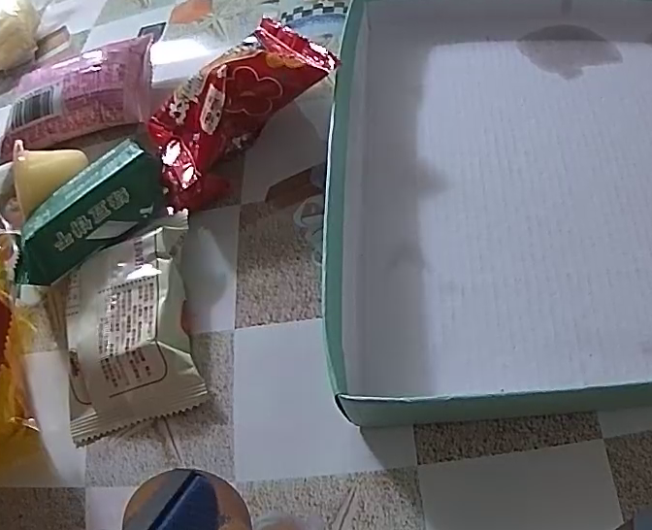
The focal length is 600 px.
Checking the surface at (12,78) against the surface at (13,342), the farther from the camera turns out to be the surface at (12,78).
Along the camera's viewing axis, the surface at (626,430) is 7 in out.
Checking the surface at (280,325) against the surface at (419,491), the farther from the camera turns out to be the surface at (280,325).
